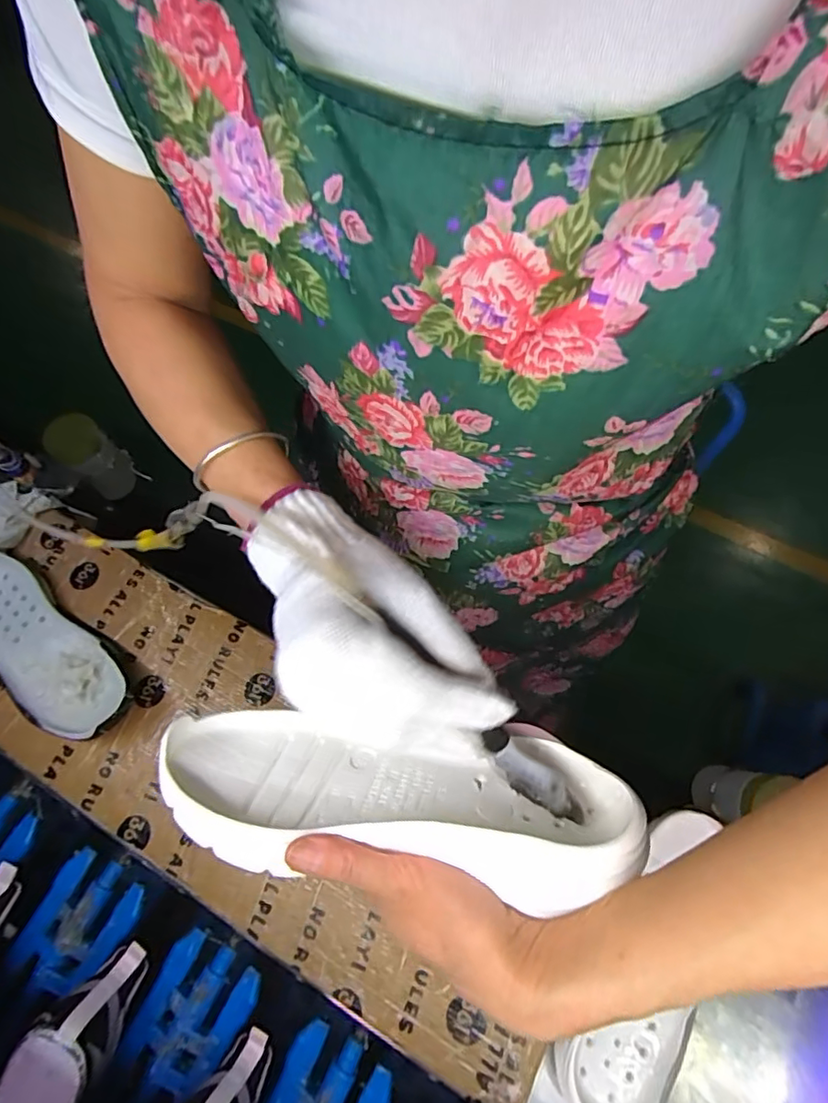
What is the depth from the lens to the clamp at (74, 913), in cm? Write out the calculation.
Edges: (119, 862), (30, 998)
Actual size across the line of sight ≈ 15.2 cm
Size in pixels = √((119 - 30)² + (998 - 862)²) = 163 px
Focal length ≈ 550 px
Distance = focal length × actual size / size in pixels = 550 × 15.2 / 163 = 51.3 cm
